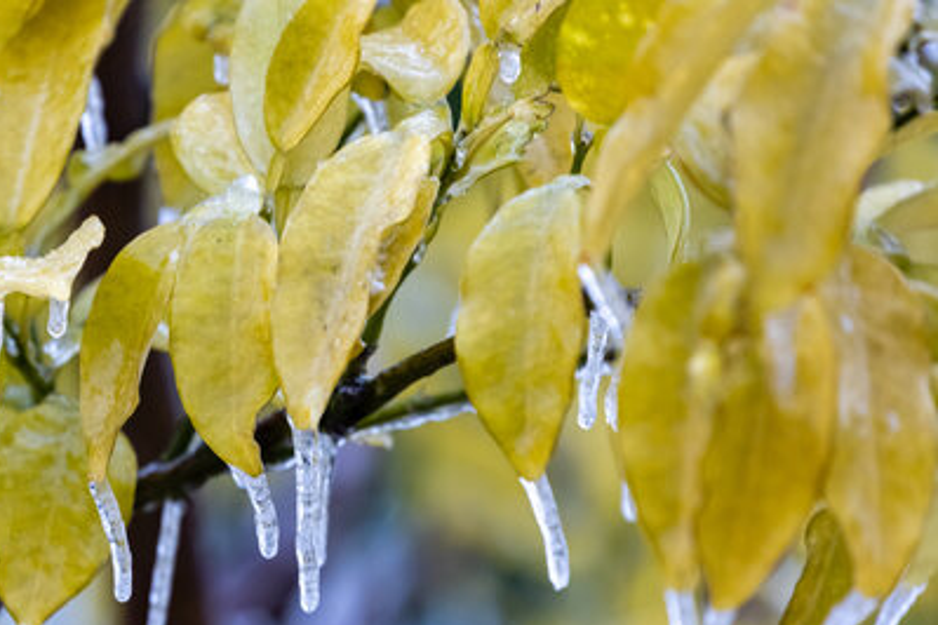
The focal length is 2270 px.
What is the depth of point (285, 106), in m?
0.560
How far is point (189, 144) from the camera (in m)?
0.599
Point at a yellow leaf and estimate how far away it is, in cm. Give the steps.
Position in the image: (880, 419)
Endpoints: (875, 254), (882, 595)
Size in pixels = sqrt((882 - 875)^2 + (595 - 254)^2) = 341 px
True size ≈ 7.2 cm
Depth = focal length * true size / size in pixels = 2270 * 7.2 / 341 = 47.9 cm
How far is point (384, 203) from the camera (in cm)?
52.0
